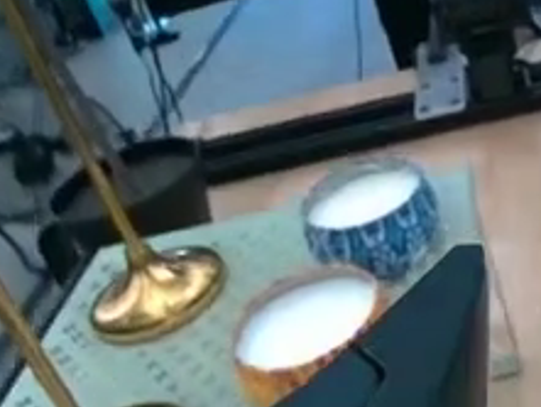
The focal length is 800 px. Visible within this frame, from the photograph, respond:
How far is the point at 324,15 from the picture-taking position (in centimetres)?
401.1

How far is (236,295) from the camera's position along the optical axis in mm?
398

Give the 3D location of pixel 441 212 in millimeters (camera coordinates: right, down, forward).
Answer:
(84, 5, 388)

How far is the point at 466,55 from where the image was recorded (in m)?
0.723

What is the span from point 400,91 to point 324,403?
2.666ft

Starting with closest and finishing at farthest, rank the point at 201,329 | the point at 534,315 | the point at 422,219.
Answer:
the point at 422,219 → the point at 201,329 → the point at 534,315

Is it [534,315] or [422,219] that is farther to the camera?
[534,315]

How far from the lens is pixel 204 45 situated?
4095 millimetres

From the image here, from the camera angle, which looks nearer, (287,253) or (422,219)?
(422,219)

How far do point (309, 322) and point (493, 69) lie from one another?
1.618ft

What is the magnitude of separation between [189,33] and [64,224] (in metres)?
3.831

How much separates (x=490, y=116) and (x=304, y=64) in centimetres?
280.8

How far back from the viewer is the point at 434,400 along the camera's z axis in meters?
0.064

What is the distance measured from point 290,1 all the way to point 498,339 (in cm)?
408.0

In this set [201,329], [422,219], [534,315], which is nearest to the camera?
[422,219]

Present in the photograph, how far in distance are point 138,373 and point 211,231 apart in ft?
0.346

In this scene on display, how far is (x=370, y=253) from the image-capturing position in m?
0.345

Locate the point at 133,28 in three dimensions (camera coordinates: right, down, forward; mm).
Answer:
(-185, -248, 1176)

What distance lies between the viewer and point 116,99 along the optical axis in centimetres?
338.0

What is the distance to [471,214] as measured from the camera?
0.379 m

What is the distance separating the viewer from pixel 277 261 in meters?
0.411

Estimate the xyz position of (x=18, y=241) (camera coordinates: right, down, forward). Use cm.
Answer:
(-81.1, 11.7, 296.5)
